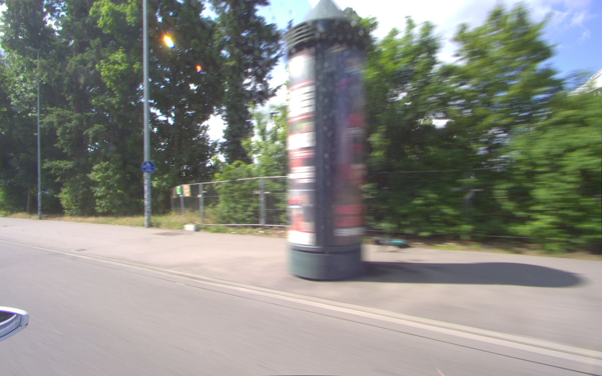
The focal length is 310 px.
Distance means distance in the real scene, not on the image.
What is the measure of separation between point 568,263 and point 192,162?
1919 centimetres

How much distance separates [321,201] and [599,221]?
639cm

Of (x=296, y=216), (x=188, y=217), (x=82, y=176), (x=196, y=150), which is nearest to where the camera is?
(x=296, y=216)

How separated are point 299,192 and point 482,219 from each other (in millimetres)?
6015

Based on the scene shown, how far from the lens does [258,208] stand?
12.4 m

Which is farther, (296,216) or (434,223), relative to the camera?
(434,223)

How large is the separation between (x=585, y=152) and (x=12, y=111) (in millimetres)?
37148

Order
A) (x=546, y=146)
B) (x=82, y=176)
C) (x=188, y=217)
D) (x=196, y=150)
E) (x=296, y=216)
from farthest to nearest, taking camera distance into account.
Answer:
(x=82, y=176), (x=196, y=150), (x=188, y=217), (x=546, y=146), (x=296, y=216)

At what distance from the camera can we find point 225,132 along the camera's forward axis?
1715 cm

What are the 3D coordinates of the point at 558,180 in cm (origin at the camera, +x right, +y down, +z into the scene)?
(592, -29, 709)

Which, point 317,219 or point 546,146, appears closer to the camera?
point 317,219

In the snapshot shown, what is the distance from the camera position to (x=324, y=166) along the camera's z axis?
5358mm

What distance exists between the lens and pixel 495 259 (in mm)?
6971

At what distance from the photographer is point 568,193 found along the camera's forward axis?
6.88 m

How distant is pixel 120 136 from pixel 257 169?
13.6 metres

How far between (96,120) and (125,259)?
58.7 ft

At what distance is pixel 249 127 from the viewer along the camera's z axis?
685 inches

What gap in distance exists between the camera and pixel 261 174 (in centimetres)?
1301

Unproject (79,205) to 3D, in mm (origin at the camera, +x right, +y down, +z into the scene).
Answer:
(-16065, 781, 22302)

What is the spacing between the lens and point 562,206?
699cm

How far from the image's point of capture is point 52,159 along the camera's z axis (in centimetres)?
2560

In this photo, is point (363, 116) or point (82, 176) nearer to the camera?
point (363, 116)

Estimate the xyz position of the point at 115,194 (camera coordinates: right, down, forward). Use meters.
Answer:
(-12.14, 0.05, 20.08)
